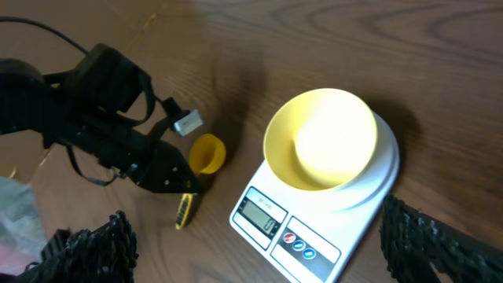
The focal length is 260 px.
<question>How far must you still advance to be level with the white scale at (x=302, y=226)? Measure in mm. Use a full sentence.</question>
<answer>Projected onto the approach axis, the distance from the fingertips to the white scale at (x=302, y=226) comes to 155 mm.</answer>
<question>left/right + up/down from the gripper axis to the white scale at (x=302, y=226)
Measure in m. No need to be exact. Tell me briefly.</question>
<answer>You'd move 0.06 m to the right and 0.14 m down.</answer>
